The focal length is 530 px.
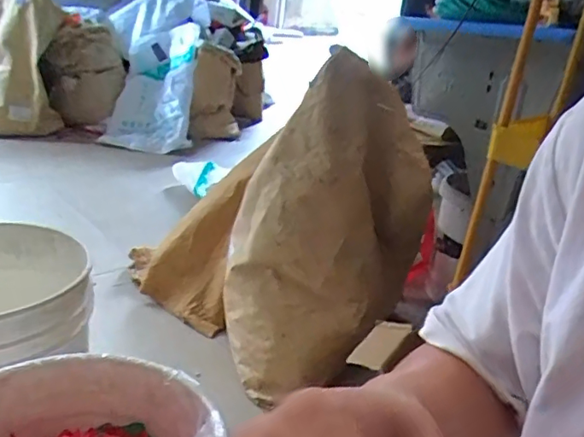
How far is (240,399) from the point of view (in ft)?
3.647

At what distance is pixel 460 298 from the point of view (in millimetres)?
355

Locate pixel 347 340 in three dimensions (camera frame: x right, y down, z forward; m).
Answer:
(0.114, 0.248, 1.084)

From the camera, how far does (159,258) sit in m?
1.325

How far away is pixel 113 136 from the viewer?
8.054ft

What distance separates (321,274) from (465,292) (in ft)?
2.252

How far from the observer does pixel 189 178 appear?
7.334 ft

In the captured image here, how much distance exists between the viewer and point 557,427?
253 mm

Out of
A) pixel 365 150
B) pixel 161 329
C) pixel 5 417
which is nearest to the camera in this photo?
pixel 5 417

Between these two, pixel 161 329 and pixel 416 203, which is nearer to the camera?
pixel 416 203

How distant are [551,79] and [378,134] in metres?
0.320

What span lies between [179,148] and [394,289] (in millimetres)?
1787

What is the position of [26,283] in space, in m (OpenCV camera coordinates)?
(-0.472, 0.116, 0.947)

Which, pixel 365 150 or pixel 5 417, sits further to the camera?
pixel 365 150

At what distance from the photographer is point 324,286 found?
1.042 meters

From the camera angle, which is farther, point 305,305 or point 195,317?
point 195,317

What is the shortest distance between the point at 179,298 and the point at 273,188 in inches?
16.71

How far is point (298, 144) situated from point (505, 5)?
1.557ft

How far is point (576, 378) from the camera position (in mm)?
244

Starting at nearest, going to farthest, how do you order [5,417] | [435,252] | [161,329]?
[5,417] < [161,329] < [435,252]

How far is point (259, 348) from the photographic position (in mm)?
1062

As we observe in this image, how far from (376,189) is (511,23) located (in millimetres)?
404

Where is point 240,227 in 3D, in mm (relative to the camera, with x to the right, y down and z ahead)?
(-106, 18, 1094)
